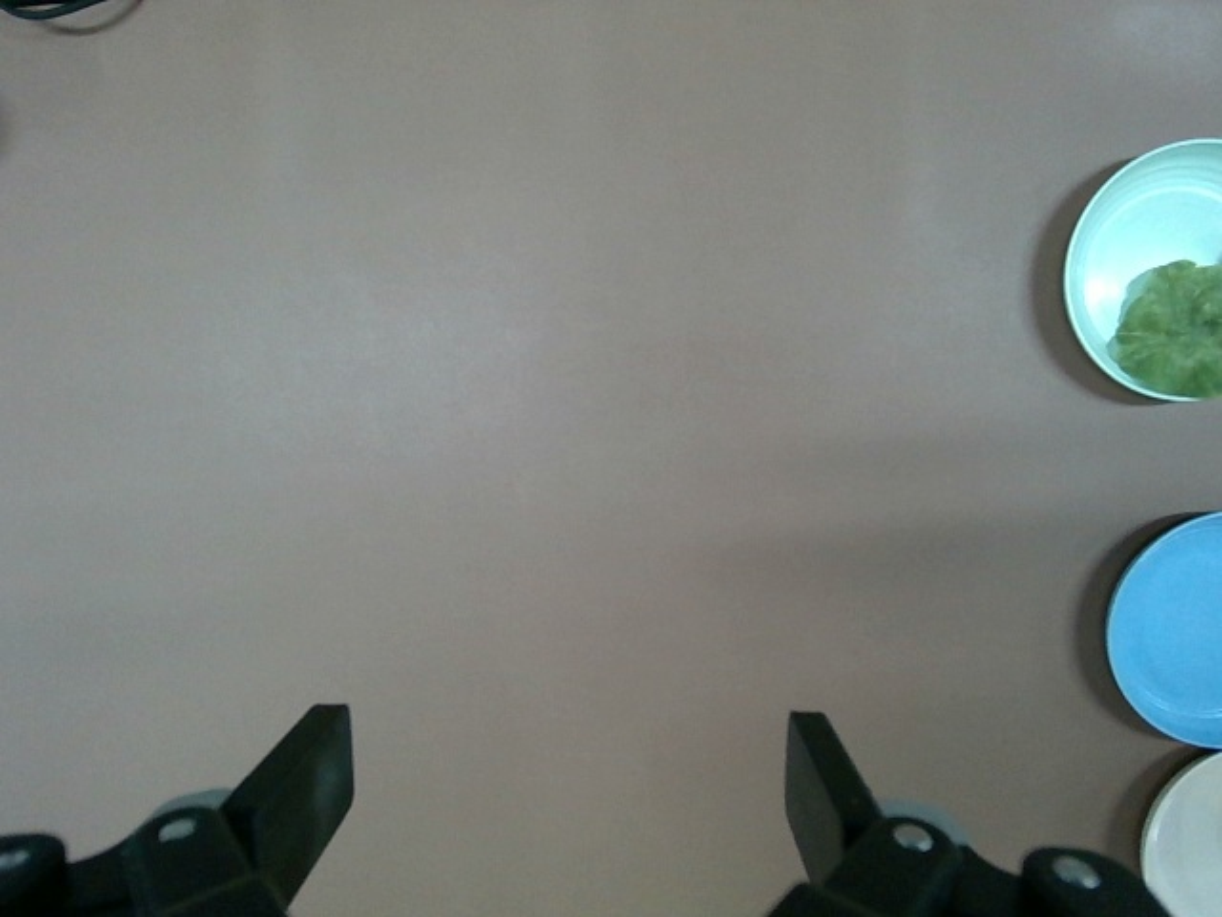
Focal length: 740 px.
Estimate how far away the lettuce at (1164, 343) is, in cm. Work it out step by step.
Physical size: about 10.1 cm
Opposite edges: (1164, 266), (1164, 392)
Size in the image = 392 - 266 = 126 px
Depth = focal length * physical size / size in the image = 740 * 10.1 / 126 = 59.3 cm
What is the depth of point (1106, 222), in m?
0.58
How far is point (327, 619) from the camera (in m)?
0.64
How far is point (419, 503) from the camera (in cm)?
62.5
